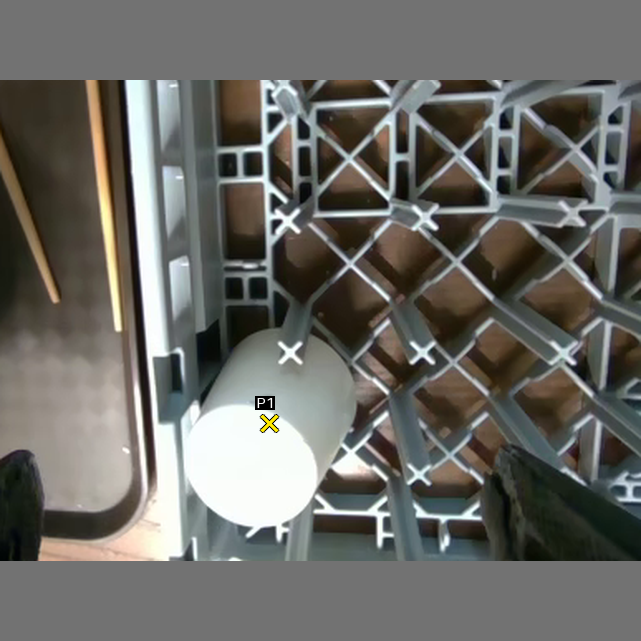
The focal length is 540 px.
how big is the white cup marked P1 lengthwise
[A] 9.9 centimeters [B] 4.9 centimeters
A
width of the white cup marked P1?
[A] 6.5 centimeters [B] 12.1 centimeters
A
